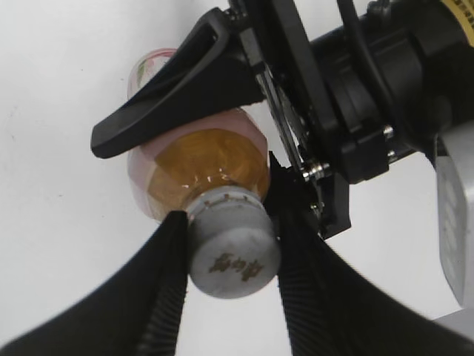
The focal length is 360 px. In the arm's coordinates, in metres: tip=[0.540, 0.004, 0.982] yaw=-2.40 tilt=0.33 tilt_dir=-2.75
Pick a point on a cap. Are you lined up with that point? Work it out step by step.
Cap: pixel (230, 256)
Going straight down, the gripper lands at: (235, 240)
Offset right in the picture ≈ -0.008 m
Offset up in the picture ≈ 0.014 m (as if seen from straight overhead; perspective puts the point's pixel below the landing spot)
Picture right, in the arm's axes = (cos(yaw), sin(yaw)) = (cos(-2.40), sin(-2.40)) = (-0.737, -0.675)
Picture up, in the arm's axes = (-sin(yaw), cos(yaw)) = (0.675, -0.737)
Move = offset right × picture right + offset up × picture up = -0.008 × (-0.737, -0.675) + 0.014 × (0.675, -0.737) = (0.015, -0.005) m
Goal = tip + move = (0.540, 0.004) + (0.015, -0.005) = (0.555, -0.001) m
Length of the move = √(0.015² + (-0.005)²) = 0.016 m
Lined up (within 0.02 m)? 0.016 < 0.02, so yes
